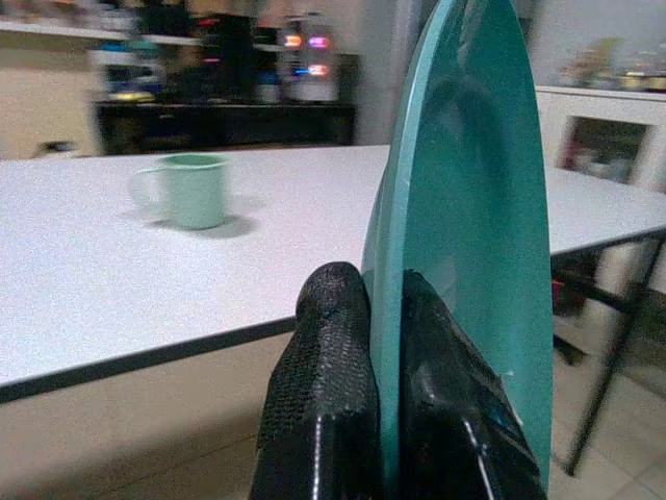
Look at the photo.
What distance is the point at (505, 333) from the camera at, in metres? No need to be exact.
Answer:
0.21
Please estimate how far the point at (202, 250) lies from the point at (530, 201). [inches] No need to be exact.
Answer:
14
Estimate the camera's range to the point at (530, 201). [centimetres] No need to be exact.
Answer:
20
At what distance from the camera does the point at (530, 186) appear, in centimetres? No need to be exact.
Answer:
20
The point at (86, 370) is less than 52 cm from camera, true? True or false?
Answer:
True.
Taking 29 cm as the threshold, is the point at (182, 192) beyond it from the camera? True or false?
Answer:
True.
